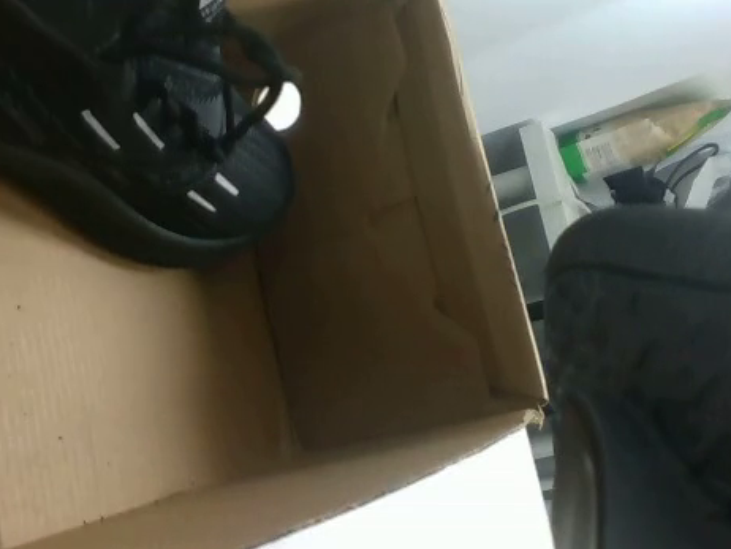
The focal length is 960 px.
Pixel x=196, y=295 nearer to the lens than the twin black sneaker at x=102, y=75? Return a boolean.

false

